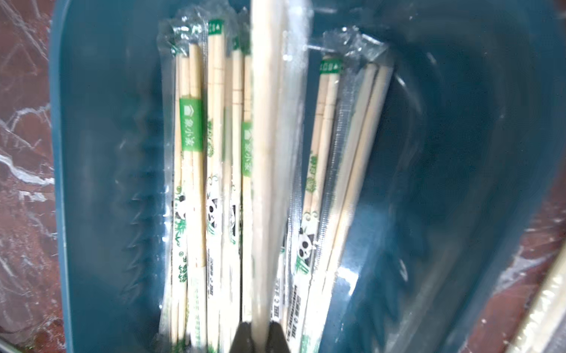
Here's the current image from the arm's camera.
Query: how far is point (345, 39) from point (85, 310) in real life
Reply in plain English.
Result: About 19cm.
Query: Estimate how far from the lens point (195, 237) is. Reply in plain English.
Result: Somewhere near 15cm.
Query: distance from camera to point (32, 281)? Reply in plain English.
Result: That's 23cm.
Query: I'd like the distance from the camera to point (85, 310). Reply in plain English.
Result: Around 13cm.
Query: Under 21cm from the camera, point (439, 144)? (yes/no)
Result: yes
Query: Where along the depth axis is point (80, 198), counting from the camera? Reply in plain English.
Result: Somewhere near 11cm.
